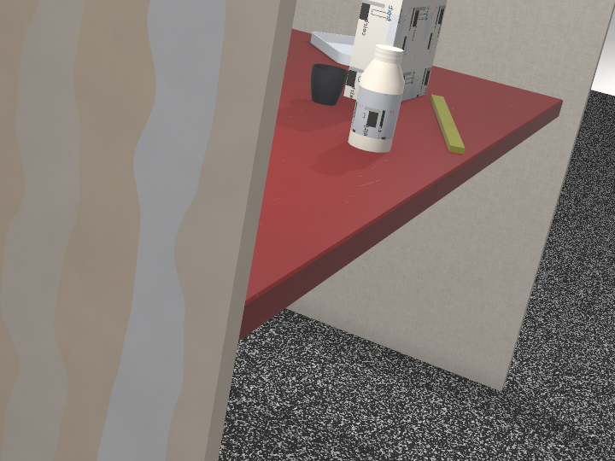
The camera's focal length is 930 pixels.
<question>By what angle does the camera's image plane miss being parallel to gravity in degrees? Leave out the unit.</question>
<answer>21</answer>
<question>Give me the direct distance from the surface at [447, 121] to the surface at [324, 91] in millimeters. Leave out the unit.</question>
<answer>160</answer>
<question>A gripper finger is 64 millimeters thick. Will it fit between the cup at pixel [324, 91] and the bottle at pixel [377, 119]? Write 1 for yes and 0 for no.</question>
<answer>1</answer>
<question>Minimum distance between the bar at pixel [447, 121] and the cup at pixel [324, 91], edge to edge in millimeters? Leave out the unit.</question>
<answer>129</answer>
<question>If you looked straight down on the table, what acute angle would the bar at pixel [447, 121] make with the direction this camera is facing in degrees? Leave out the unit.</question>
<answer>1</answer>
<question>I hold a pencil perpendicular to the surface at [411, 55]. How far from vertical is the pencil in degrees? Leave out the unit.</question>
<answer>90</answer>
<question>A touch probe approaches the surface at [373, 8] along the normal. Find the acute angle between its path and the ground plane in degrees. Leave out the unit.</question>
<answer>0</answer>
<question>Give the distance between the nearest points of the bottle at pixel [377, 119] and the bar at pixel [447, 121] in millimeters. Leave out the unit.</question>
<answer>77</answer>
